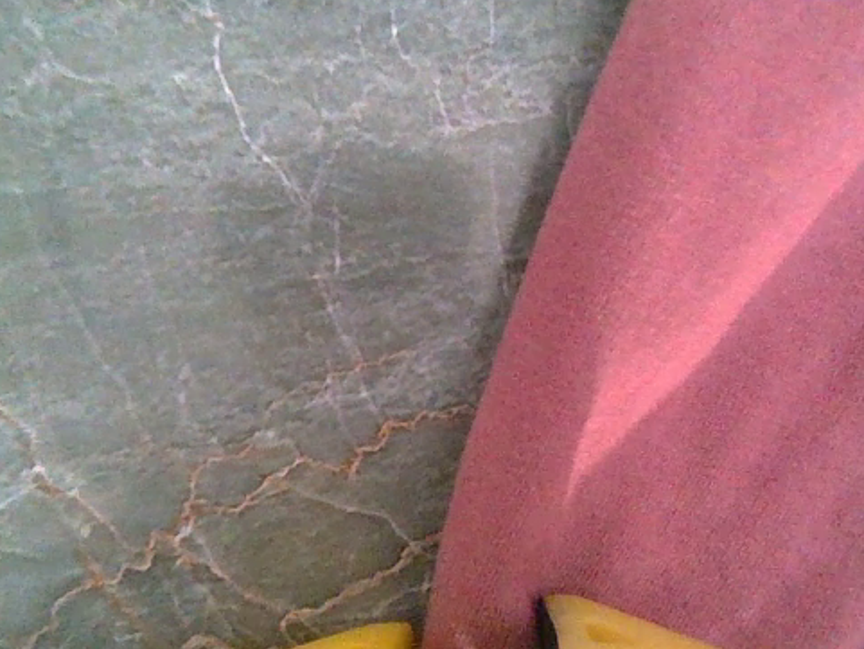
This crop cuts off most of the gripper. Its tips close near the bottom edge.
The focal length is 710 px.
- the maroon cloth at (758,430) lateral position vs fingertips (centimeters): 3.9 to the right
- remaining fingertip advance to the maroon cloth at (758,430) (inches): 0.5
